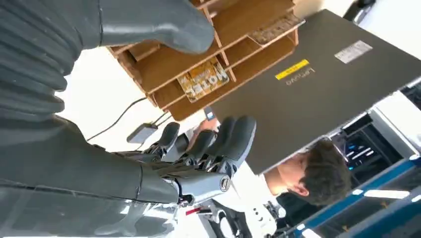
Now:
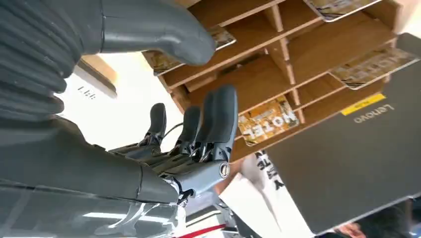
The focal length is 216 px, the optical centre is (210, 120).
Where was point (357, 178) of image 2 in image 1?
[287, 127]
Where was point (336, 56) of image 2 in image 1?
[252, 23]
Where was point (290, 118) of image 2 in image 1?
[222, 76]
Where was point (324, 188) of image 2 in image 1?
[263, 139]
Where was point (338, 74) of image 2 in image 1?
[254, 36]
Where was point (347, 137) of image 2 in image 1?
[281, 97]
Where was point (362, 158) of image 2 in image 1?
[291, 112]
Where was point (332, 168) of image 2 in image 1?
[269, 123]
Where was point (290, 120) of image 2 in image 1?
[222, 78]
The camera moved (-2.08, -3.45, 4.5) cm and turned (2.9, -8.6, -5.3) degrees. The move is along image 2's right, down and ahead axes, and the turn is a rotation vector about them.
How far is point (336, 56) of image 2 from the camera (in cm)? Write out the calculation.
In image 1: (252, 23)
Lens distortion: small
Without the rotation = (252, 23) rotated by (-2.9, 8.6, 5.3) degrees = (294, 38)
Parallax in x = 294 - 336 = -42 px
Pixels from centre = 294 - 210 = 84 px
Depth = (focal length · move right - pixels from centre · move ahead) / parallax = (216 · (-2.08) - 84 · 4.5) / (-42) = (-449.28 - 378) / (-42) = -827.28 / (-42) = 19.7 cm
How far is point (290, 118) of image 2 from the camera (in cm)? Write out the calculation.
In image 1: (222, 76)
Lens distortion: small
Without the rotation = (222, 76) rotated by (-2.9, 8.6, 5.3) degrees = (258, 89)
Parallax in x = 258 - 290 = -32 px
Pixels from centre = 258 - 210 = 48 px
Depth = (focal length · move right - pixels from centre · move ahead) / parallax = (216 · (-2.08) - 48 · 4.5) / (-32) = (-449.28 - 216) / (-32) = -665.28 / (-32) = 20.8 cm
